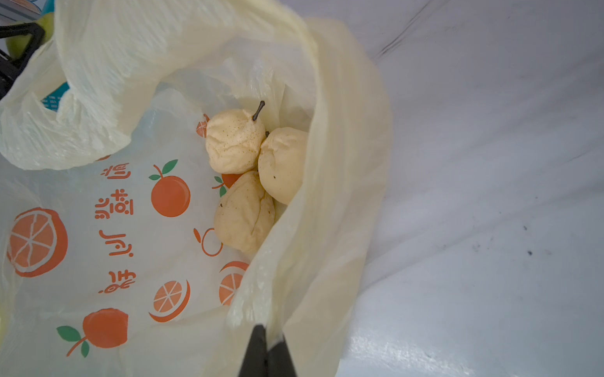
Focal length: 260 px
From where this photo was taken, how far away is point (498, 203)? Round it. 23 cm
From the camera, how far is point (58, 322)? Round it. 18 cm
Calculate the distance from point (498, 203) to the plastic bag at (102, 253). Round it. 34 cm
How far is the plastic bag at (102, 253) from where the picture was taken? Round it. 21 cm
